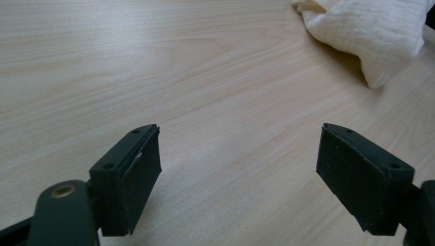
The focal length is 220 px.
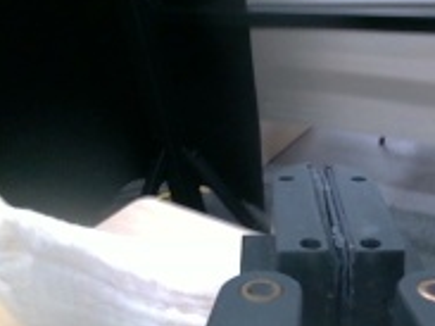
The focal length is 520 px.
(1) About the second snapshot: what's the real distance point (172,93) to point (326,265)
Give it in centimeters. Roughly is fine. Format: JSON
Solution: {"estimate_cm": 133}
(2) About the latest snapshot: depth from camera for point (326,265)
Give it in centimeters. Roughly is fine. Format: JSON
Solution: {"estimate_cm": 8}
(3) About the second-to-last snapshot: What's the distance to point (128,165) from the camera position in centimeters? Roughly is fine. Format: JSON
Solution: {"estimate_cm": 7}
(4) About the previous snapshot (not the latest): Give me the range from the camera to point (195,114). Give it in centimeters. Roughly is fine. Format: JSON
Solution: {"estimate_cm": 16}
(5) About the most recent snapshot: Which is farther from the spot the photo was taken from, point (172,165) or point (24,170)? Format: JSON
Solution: {"estimate": "point (172,165)"}
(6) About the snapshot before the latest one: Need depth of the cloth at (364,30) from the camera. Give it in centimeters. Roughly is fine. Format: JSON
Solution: {"estimate_cm": 23}
